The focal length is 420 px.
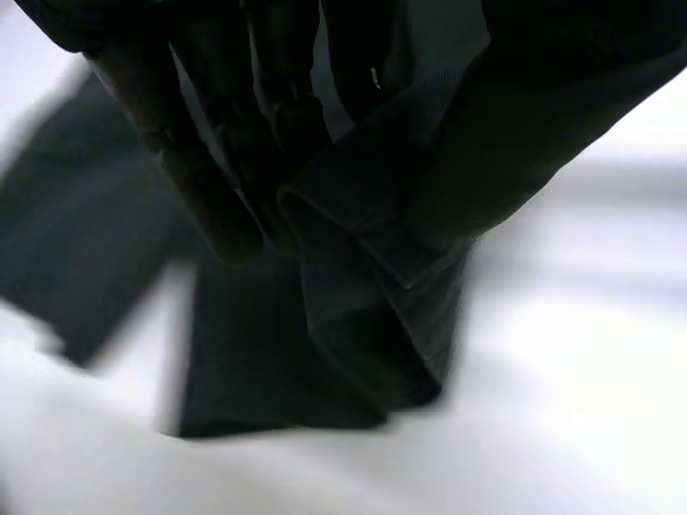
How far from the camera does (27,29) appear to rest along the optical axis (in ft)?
1.808
